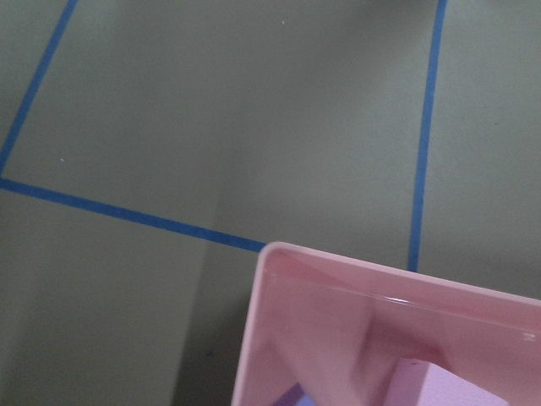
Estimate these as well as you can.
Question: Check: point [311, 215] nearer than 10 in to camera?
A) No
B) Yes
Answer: A) No

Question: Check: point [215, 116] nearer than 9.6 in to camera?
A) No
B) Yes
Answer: A) No

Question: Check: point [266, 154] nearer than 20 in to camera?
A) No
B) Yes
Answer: B) Yes

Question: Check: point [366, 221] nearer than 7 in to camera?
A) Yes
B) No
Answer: B) No

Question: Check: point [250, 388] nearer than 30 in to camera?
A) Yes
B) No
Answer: A) Yes

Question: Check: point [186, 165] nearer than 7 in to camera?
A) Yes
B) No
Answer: B) No

